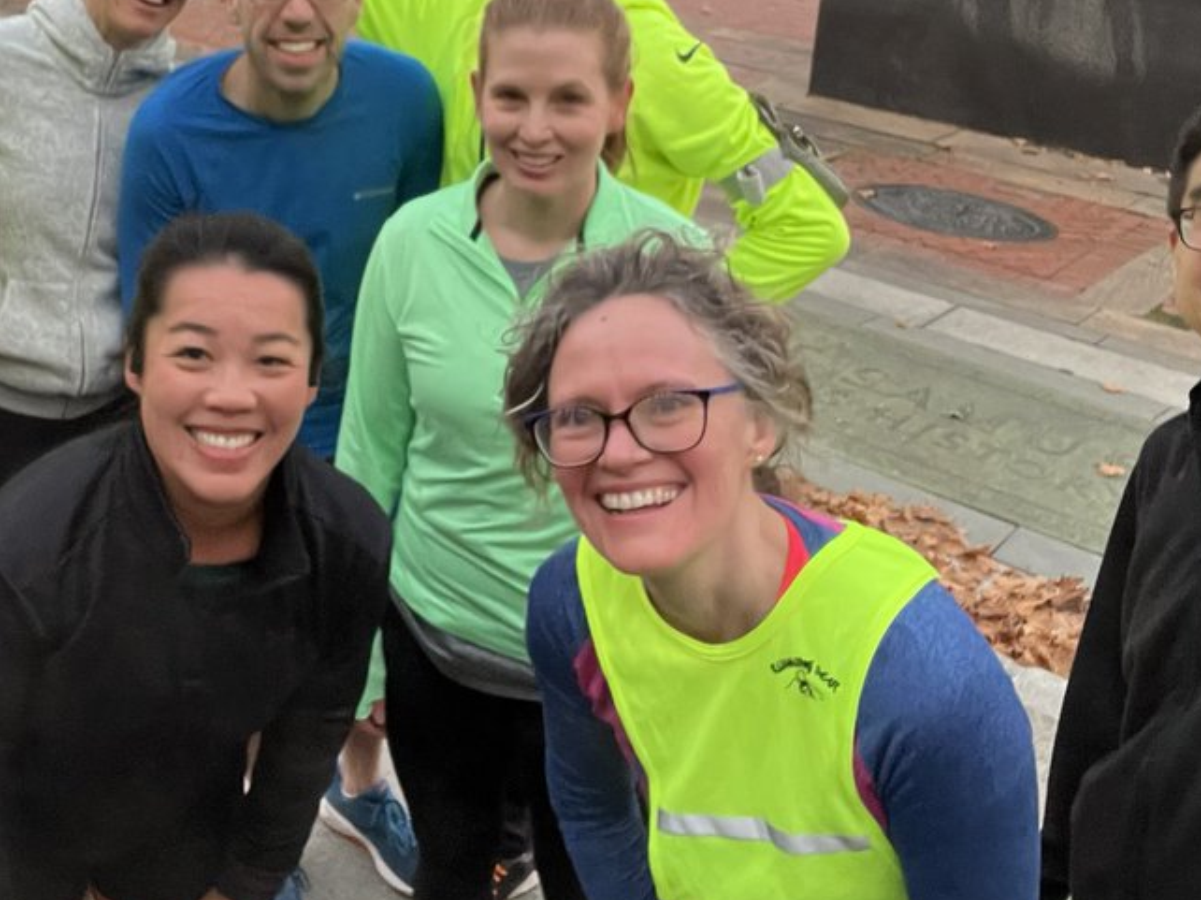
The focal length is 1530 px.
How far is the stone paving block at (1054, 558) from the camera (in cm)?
419.9
